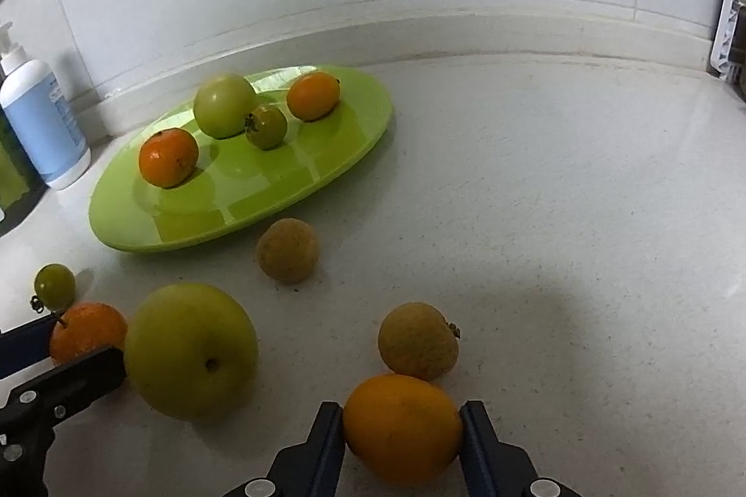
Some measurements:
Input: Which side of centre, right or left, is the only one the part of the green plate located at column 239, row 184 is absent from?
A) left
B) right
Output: B
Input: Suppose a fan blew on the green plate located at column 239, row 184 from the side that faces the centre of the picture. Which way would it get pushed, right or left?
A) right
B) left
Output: B
